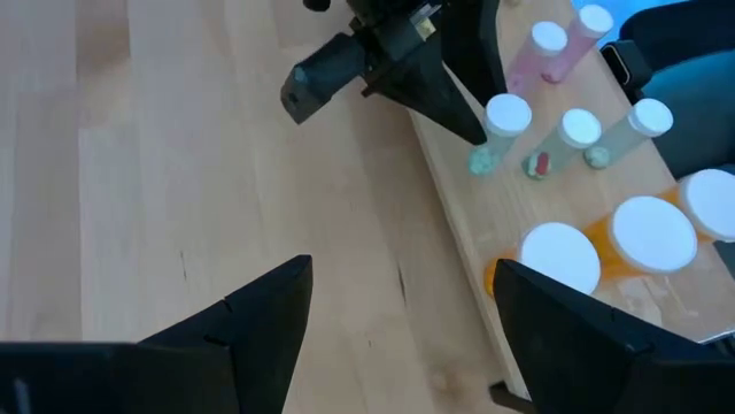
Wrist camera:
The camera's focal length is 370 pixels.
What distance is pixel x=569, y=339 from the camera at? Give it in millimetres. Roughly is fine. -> 71
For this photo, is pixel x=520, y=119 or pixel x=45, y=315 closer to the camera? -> pixel x=520, y=119
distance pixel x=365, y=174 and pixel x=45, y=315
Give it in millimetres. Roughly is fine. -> 267
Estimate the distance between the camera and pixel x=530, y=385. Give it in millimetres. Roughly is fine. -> 86
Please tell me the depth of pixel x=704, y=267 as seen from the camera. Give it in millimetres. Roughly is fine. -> 285
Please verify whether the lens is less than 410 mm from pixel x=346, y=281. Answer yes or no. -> yes
